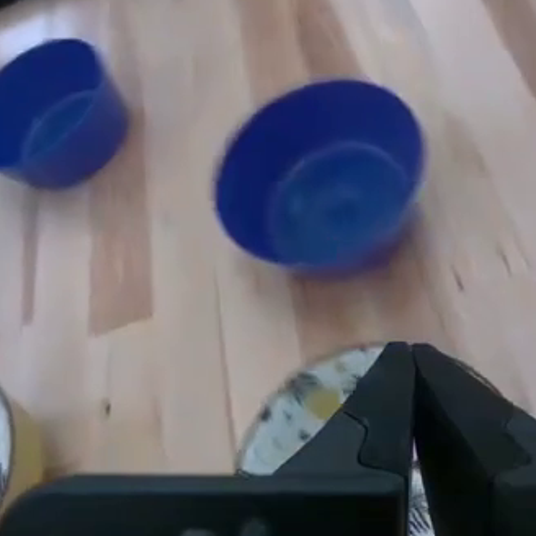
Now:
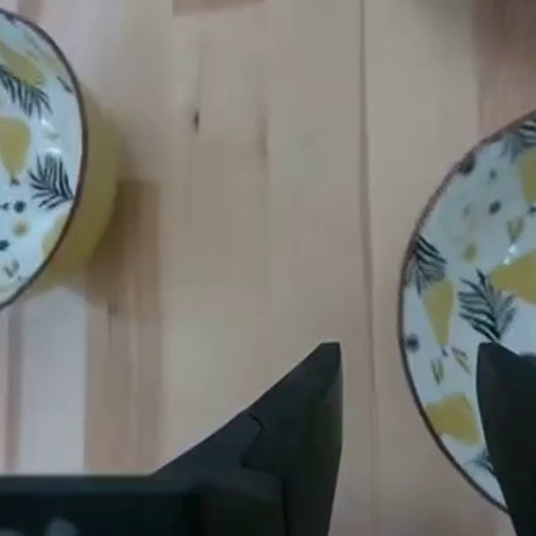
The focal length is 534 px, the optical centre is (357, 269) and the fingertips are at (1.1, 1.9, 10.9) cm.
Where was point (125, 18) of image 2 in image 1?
[54, 345]
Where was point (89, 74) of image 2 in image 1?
[27, 391]
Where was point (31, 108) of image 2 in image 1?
out of view
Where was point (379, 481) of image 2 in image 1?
out of view
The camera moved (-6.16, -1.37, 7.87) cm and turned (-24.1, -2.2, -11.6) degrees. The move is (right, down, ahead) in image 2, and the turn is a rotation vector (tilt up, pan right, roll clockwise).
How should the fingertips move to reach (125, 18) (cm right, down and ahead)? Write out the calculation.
In image 1: (54, 345)
Lens distortion: small
With the camera's turn undone = (54, 345) rotated by (24.1, 2.2, 11.6) degrees = (79, 54)
Disparity in x = 79 - 125 = -46 px
Pixels from centre = 79 - 357 = -278 px
Depth = (focal length · move right - pixels from centre · move ahead) / disparity = (534 · (-6.16) - (-278) · 7.87) / (-46) = (-3289.44 - (-2187.86)) / (-46) = -1101.58 / (-46) = 23.9 cm
Right of the camera = (x - centre x) · depth / focal length = (125 - 357) · 23.9 / 534 = -10.4 cm
Down from the camera = (y - centre y) · depth / focal length = (18 - 269) · 23.9 / 534 = -11.2 cm
From the fingertips = (right, down, depth) - fingertips = (-10.4, -11.2, 23.9) - (1.1, 1.9, 10.9) = (-11.5, -13.1, 13.0) cm
Would closing now pinch that exact spot? no
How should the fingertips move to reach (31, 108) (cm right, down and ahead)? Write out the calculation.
In image 1: out of view, so can't triangulate
Depth by eye ≈ 23.5 cm
Right of the camera ≈ -14.5 cm
Down from the camera ≈ -7.2 cm
From the fingertips = (right, down, depth) - fingertips = (-14.5, -7.2, 23.5) - (1.1, 1.9, 10.9) = (-15.6, -9.1, 12.6) cm
Would closing now pinch that exact spot? no
